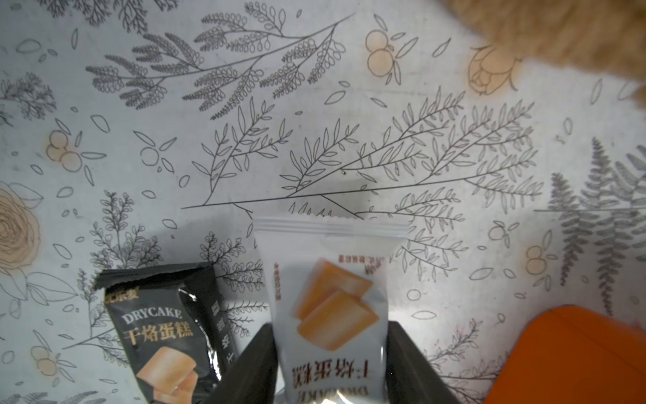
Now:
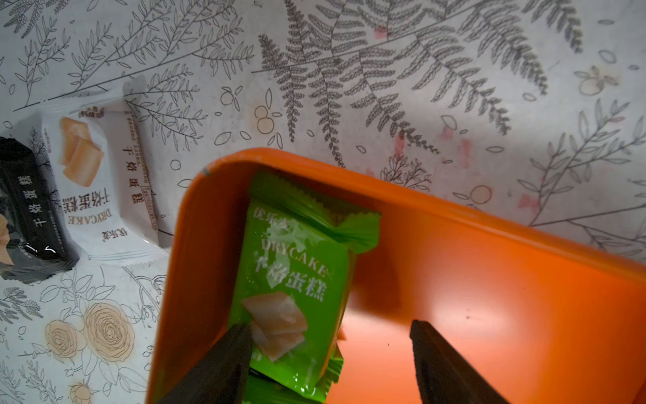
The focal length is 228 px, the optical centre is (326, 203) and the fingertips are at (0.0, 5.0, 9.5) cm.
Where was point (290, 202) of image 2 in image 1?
out of view
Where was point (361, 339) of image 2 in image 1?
out of view
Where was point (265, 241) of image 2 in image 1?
out of view
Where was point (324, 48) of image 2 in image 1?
[624, 199]
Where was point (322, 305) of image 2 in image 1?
out of view
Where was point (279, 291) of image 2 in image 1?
out of view
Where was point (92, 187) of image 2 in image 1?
[340, 351]
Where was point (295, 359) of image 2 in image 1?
out of view
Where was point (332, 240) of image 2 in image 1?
out of view
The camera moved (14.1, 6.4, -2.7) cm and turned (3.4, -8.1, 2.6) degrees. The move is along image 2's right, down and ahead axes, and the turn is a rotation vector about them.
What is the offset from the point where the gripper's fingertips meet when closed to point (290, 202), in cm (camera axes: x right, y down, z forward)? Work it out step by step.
Match in image 1: out of view, so can't triangulate
Estimated depth ≈ 8.4 cm
Right of the camera = (x − centre x) × depth / focal length = (290 − 326) × 8.4 / 228 = -1.3 cm
Down from the camera = (y − centre y) × depth / focal length = (202 − 203) × 8.4 / 228 = 0.0 cm
From the fingertips = (right, down, depth) − fingertips = (-1.3, 0.0, 8.4) − (0.0, 5.0, 9.5) = (-1.3, -5.0, -1.1) cm
Would closing now pinch that exact spot? no
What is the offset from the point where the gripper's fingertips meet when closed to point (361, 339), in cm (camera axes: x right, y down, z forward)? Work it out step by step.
Match in image 1: out of view, so can't triangulate
Estimated depth ≈ 11.7 cm
Right of the camera ≈ 1.8 cm
Down from the camera ≈ 6.5 cm
From the fingertips = (right, down, depth) − fingertips = (1.8, 6.5, 11.7) − (0.0, 5.0, 9.5) = (1.8, 1.5, 2.2) cm
Would closing now pinch that exact spot? no
